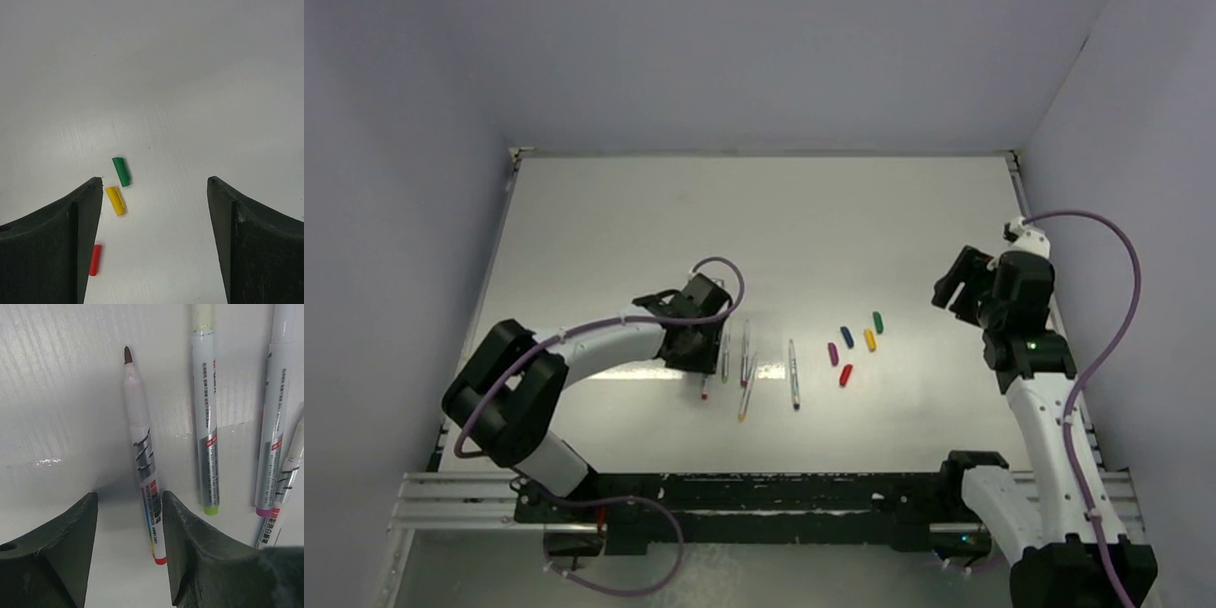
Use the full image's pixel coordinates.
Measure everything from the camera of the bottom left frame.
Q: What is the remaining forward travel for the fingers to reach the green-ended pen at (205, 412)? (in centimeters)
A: 1.6 cm more.
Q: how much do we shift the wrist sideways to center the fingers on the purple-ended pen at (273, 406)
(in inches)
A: Probably 2.8 in to the right.
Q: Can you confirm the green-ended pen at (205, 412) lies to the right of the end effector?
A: yep
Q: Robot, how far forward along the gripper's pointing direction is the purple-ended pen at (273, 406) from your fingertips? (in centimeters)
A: Close to 1.8 cm.
